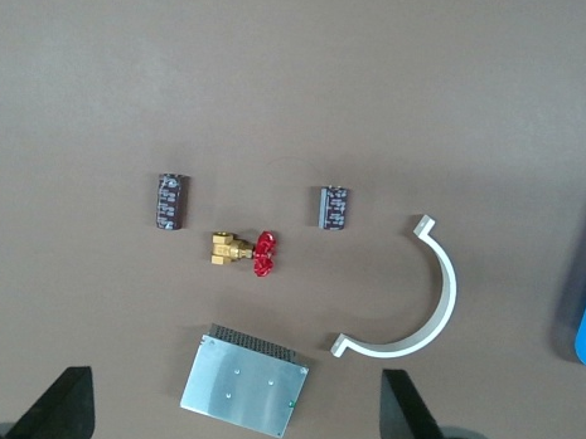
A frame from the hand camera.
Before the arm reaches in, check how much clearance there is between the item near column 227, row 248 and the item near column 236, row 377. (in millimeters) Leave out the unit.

77

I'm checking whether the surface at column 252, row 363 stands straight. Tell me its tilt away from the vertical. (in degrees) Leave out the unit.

89

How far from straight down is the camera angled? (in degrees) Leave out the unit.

11

